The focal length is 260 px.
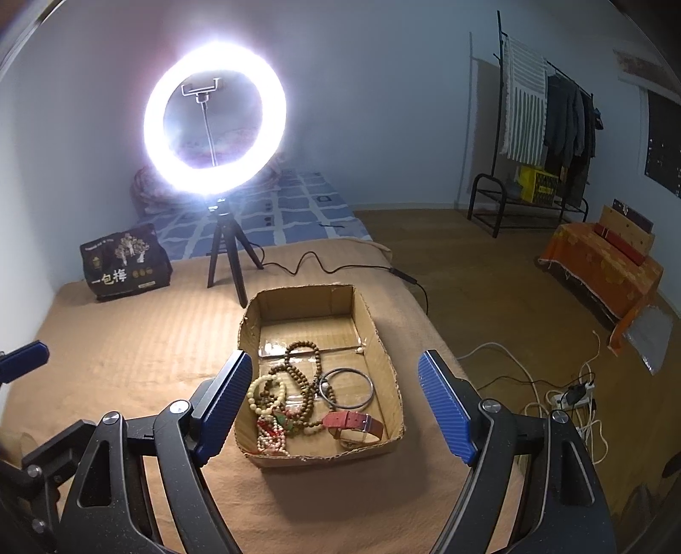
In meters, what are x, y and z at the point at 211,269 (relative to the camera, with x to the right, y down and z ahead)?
(-0.259, -0.029, 0.507)

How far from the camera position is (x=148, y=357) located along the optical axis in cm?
35.2

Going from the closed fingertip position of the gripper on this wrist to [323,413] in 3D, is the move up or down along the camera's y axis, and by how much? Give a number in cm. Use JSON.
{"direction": "down", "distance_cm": 12.2}

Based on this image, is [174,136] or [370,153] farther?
[370,153]

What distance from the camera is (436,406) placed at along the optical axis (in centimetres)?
8.9

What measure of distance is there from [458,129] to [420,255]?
1158 mm

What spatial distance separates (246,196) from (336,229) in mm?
580

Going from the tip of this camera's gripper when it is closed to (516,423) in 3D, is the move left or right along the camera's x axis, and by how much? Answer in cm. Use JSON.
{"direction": "right", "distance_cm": 5.8}

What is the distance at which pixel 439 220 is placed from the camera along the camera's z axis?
1.699 metres

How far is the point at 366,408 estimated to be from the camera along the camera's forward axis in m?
0.298

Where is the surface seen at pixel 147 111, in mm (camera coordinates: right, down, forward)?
(-320, -293, 288)

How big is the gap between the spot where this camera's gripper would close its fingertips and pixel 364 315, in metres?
0.249

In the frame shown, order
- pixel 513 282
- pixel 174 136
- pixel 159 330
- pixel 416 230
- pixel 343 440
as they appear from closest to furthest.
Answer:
pixel 343 440 < pixel 174 136 < pixel 159 330 < pixel 513 282 < pixel 416 230

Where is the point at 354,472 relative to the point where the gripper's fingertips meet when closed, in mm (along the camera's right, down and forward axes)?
(20, 172, 106)

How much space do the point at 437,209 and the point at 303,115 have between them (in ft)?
3.978

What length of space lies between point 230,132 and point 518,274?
1404 mm

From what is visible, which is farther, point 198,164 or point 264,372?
point 198,164

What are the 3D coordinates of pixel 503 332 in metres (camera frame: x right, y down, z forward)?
(0.630, 0.182, 0.822)

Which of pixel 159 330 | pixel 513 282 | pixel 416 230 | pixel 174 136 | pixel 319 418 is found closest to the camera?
pixel 319 418

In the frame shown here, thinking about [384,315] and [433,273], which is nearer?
[384,315]

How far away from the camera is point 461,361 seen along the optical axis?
735 millimetres

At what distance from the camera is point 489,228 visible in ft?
5.331

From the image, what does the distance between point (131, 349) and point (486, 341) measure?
100.5 cm

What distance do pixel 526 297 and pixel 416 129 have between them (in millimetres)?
1310

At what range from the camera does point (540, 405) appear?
542mm

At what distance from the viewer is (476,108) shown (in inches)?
57.50

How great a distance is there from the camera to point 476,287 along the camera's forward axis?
1.067 m
